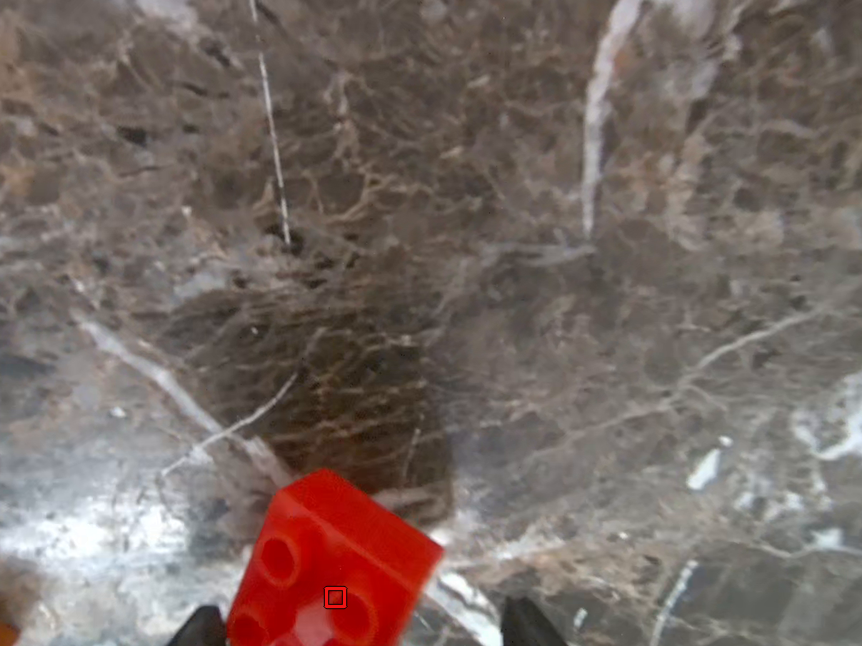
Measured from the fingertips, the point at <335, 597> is 1.5 cm away.
